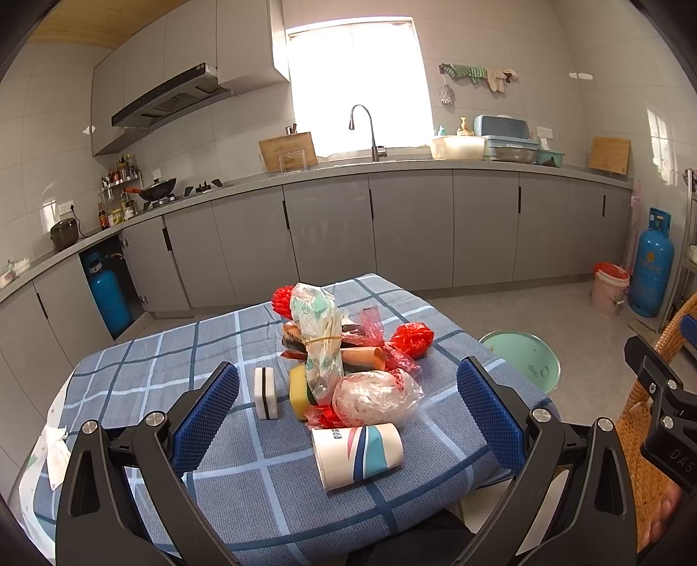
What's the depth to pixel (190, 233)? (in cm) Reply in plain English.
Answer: In this image, the depth of pixel (190, 233) is roughly 138.2 cm.
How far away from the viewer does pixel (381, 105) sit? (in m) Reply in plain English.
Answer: From the lens, pixel (381, 105) is about 1.510 m away.
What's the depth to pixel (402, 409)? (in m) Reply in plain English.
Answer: The estimated depth of pixel (402, 409) from the camera is 0.282 m.
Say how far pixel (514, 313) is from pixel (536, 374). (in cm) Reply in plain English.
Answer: Going straight from pixel (514, 313) to pixel (536, 374) covers 85.2 cm.
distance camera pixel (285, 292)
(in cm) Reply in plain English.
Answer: The camera is separated from pixel (285, 292) by 38.8 cm.
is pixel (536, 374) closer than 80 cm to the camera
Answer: Yes
